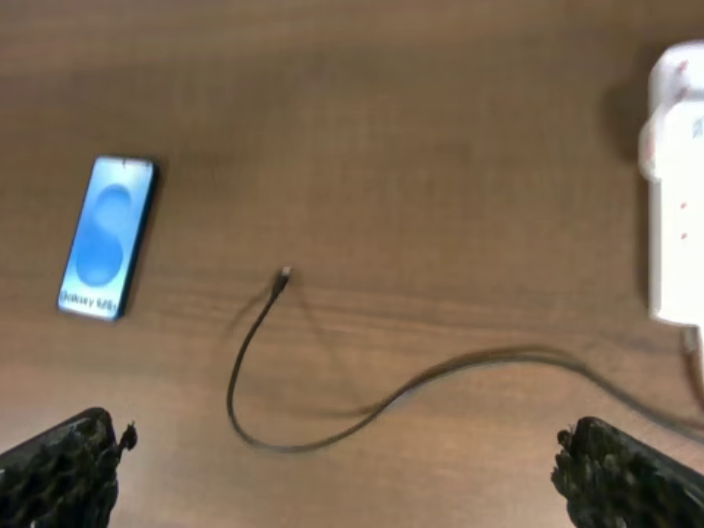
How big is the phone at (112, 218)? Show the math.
Physical span ≈ 15.9 cm
Opposite edges: (88, 315), (127, 158)
Span in the image = √((127 − 88)² + (315 − 158)²) = 162 px
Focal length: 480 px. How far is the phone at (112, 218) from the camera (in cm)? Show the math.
Depth = focal length × physical span / span in the image = 480 × 15.9 / 162 = 47.1 cm
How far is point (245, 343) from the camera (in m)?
0.42
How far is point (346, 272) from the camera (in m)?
0.41
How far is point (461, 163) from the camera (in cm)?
40.8
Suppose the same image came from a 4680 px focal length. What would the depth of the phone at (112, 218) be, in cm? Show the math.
Depth = focal length × physical span / span in the image = 4680 × 15.9 / 162 = 459.3 cm
